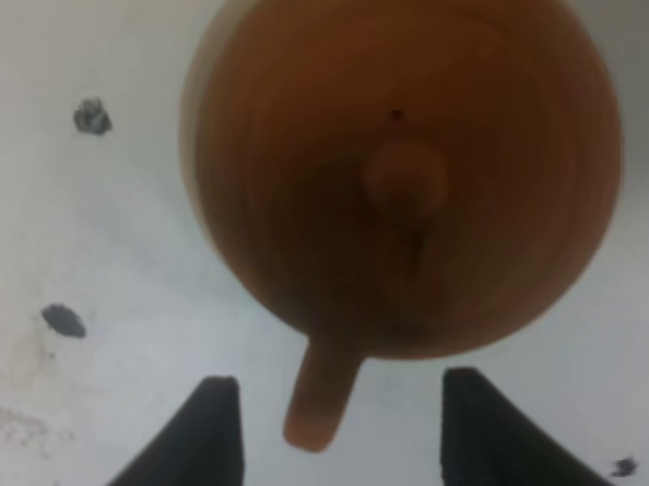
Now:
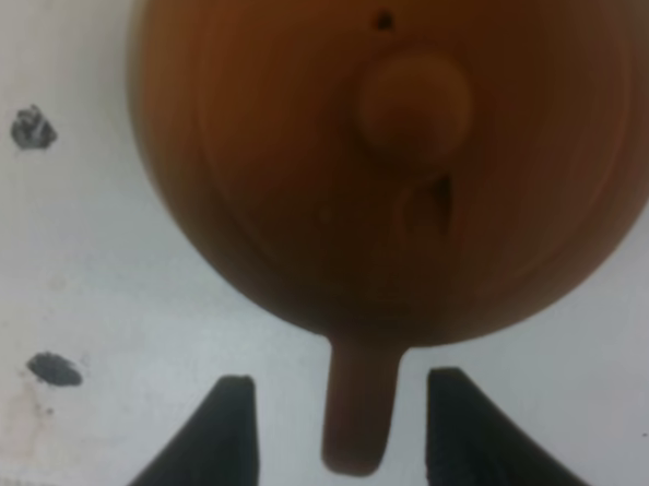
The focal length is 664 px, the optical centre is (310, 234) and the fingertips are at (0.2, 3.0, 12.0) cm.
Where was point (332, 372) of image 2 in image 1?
[306, 362]
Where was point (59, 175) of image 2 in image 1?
[107, 159]
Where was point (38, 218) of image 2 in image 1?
[81, 191]
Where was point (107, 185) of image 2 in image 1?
[145, 175]
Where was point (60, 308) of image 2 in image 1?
[80, 269]
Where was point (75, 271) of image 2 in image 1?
[101, 239]
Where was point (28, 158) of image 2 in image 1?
[85, 140]
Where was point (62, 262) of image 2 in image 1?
[91, 231]
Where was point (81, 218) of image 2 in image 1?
[117, 198]
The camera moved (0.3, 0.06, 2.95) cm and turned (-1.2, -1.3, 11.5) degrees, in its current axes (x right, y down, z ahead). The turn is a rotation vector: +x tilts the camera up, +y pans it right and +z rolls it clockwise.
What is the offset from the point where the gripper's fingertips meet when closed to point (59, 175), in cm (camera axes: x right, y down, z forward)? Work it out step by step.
Same point in image 1: (107, 159)
Lens distortion: small
Without the rotation = (107, 159) rotated by (1.2, 1.3, -11.5) degrees = (111, 186)
Shift in x = 111 - 59 = 52 px
Pixels from centre = 111 - 310 = -199 px
Depth = (focal length · move right - pixels from centre · move ahead) / shift = (664 · 0.3 - (-199) · 2.95) / 52 = (199.2 - (-587.05)) / 52 = 786.25 / 52 = 15.1 cm
Right of the camera = (x - centre x) · depth / focal length = (59 - 310) · 15.1 / 664 = -5.7 cm
Down from the camera = (y - centre y) · depth / focal length = (175 - 234) · 15.1 / 664 = -1.3 cm
Offset = (right, down, depth) - fingertips = (-5.7, -1.3, 15.1) - (0.2, 3.0, 12.0) = (-5.9, -4.3, 3.1) cm
Between the fingers? no
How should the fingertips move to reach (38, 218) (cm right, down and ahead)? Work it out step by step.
Same point in image 1: (81, 191)
Lens distortion: small
Without the rotation = (81, 191) rotated by (1.2, 1.3, -11.5) degrees = (92, 222)
Shift in x = 92 - 38 = 54 px
Pixels from centre = 92 - 310 = -218 px
Depth = (focal length · move right - pixels from centre · move ahead) / shift = (664 · 0.3 - (-218) · 2.95) / 54 = (199.2 - (-643.1)) / 54 = 842.3 / 54 = 15.6 cm
Right of the camera = (x - centre x) · depth / focal length = (38 - 310) · 15.6 / 664 = -6.4 cm
Down from the camera = (y - centre y) · depth / focal length = (218 - 234) · 15.6 / 664 = -0.4 cm
Offset = (right, down, depth) - fingertips = (-6.4, -0.4, 15.6) - (0.2, 3.0, 12.0) = (-6.6, -3.4, 3.6) cm
Between the fingers? no
